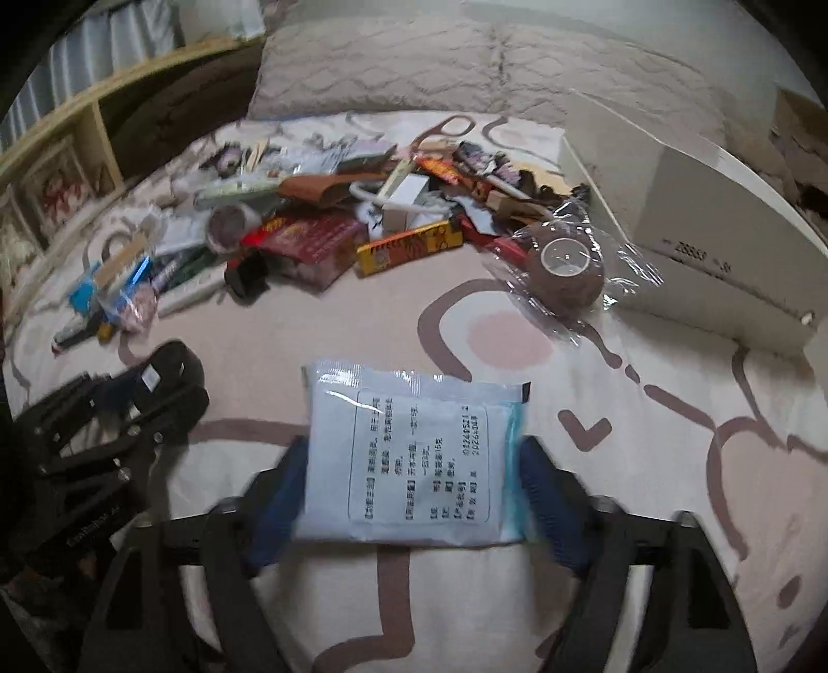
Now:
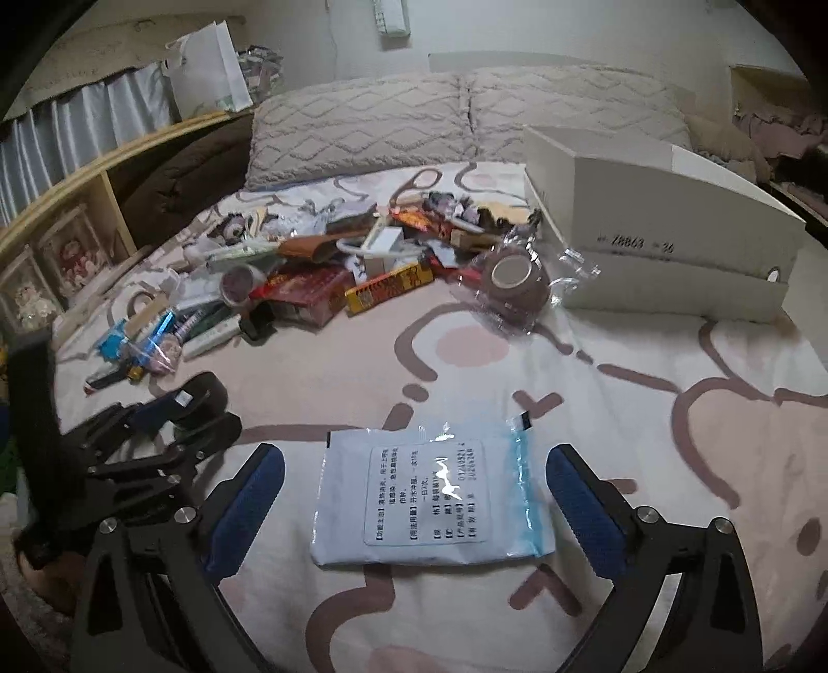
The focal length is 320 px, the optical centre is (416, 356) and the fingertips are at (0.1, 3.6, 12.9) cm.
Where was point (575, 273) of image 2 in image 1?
[635, 274]
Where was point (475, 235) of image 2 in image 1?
[517, 202]
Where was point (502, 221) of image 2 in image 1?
[546, 190]
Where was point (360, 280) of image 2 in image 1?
[375, 234]
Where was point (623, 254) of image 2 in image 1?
[683, 263]
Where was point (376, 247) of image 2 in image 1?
[397, 196]
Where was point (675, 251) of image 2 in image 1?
[731, 272]
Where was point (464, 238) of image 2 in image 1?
[505, 203]
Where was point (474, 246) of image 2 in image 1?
[515, 213]
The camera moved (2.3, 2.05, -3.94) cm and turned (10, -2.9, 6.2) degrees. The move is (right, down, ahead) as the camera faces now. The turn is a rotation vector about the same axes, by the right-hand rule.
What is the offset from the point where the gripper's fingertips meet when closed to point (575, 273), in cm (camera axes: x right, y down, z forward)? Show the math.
Same point in image 1: (635, 274)
Lens distortion: too large to triangulate
Depth by eye ≈ 20.3 cm
Right of the camera ≈ 11.3 cm
Down from the camera ≈ -5.9 cm
From the fingertips = (right, down, depth) − fingertips = (11.3, -5.9, 20.3) − (0.1, 3.6, 12.9) = (11.2, -9.5, 7.4) cm
Between the fingers? no
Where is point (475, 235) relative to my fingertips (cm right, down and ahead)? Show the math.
Same point in image 1: (517, 202)
Lens distortion: too large to triangulate
Depth by eye ≈ 25.3 cm
Right of the camera ≈ 4.9 cm
Down from the camera ≈ -10.2 cm
From the fingertips = (right, down, depth) − fingertips = (4.9, -10.2, 25.3) − (0.1, 3.6, 12.9) = (4.8, -13.8, 12.4) cm
Between the fingers? no
